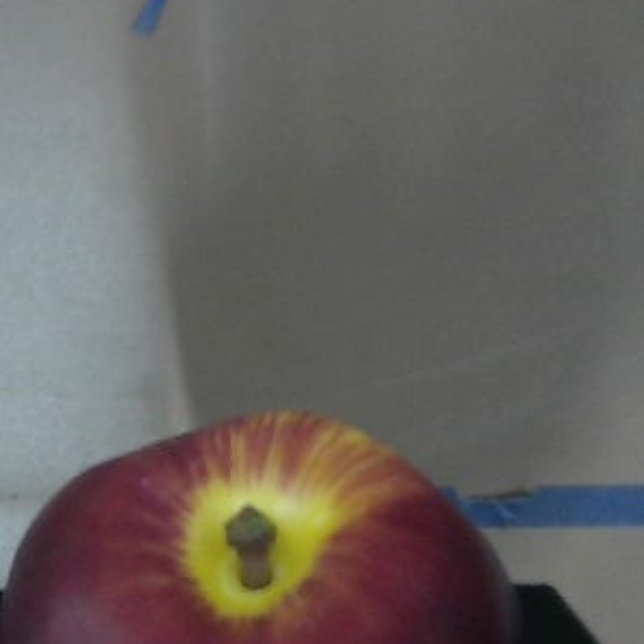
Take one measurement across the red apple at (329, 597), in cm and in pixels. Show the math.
True span ≈ 6.7 cm
Edge pixels: (3, 597), (513, 597)
Apparent span = 513 − 3 = 510 px
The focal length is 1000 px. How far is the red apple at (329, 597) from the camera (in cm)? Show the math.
Distance from the camera = focal length × true span / apparent span = 1000 × 6.7 / 510 = 13.1 cm
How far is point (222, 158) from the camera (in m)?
0.18
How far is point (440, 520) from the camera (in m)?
0.13
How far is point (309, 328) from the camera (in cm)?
19.4
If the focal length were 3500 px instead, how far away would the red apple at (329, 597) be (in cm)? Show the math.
Distance from the camera = focal length × true span / apparent span = 3500 × 6.7 / 510 = 46.0 cm
